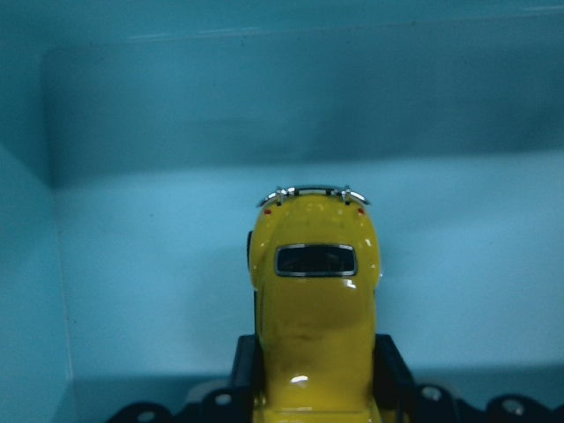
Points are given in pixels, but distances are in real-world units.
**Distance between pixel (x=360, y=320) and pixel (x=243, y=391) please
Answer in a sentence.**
Pixel (x=243, y=391) lies at a distance from pixel (x=360, y=320) of about 4.3 centimeters.

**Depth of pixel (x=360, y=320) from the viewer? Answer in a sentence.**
Pixel (x=360, y=320) has a depth from the camera of 13.3 centimeters.

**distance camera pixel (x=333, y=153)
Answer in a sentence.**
From where the picture was taken, pixel (x=333, y=153) is about 18.4 centimeters away.

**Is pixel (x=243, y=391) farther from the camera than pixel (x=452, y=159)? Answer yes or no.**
No

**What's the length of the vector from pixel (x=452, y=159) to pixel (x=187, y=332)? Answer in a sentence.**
Between pixel (x=452, y=159) and pixel (x=187, y=332), the distance is 15.0 centimeters.

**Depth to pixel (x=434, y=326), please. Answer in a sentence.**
Along the camera's viewing axis, pixel (x=434, y=326) is 19.4 centimeters out.

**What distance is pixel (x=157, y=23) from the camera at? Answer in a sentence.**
Seen from the camera, pixel (x=157, y=23) lies at a depth of 17.0 centimeters.

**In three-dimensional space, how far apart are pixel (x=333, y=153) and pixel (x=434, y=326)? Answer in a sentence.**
Pixel (x=434, y=326) lies at a distance from pixel (x=333, y=153) of about 9.5 centimeters.

